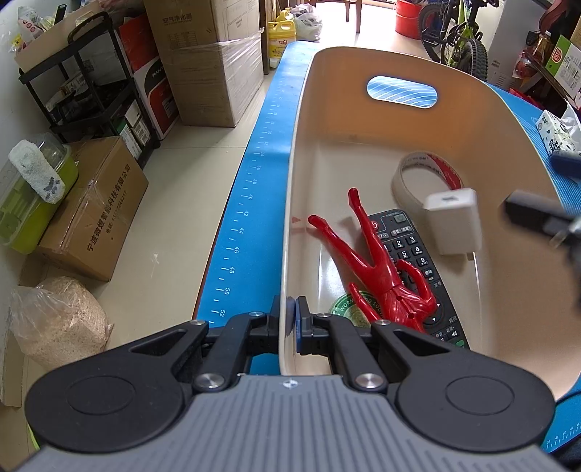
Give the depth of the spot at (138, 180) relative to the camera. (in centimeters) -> I'd estimate 78.0 centimeters.
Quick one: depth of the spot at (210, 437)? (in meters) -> Its depth is about 0.038 meters.
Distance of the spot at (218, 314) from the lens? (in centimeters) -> The depth is 21.1 centimeters.
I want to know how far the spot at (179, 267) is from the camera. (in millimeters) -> Around 703 millimeters.
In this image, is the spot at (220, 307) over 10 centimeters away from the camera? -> Yes
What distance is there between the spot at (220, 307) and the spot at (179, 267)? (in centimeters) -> About 55.0 centimeters apart.
